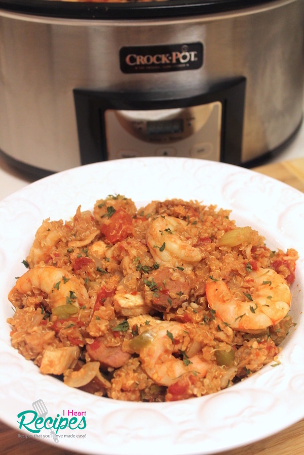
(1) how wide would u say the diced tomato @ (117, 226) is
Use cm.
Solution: 1.9 cm
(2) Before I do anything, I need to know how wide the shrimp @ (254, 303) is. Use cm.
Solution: 3.7 cm
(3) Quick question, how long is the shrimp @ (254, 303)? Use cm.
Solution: 5.2 cm
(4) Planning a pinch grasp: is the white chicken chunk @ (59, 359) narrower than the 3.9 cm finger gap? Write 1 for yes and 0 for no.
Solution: 1
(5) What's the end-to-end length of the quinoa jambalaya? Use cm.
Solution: 18.3 cm
